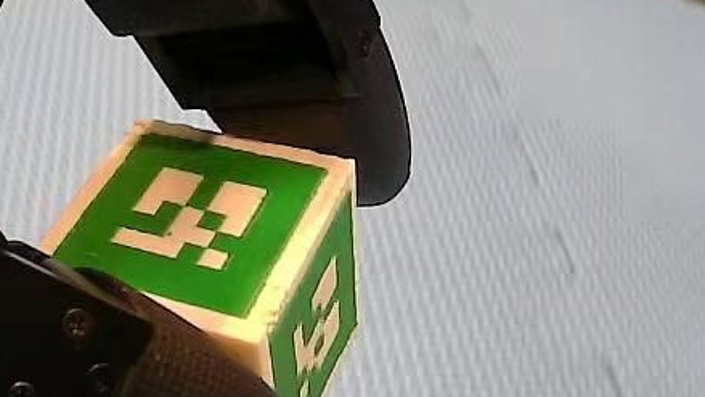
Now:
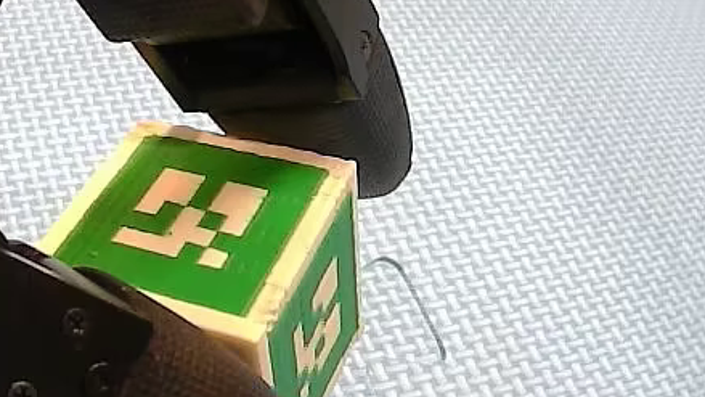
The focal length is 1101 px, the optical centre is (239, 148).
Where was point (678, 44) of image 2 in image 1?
out of view
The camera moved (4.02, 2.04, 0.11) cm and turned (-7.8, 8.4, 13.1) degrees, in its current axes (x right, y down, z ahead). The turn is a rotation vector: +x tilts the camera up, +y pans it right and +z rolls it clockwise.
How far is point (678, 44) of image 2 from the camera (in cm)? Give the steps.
Match in image 1: out of view, so can't triangulate
Estimated depth ≈ 33.6 cm
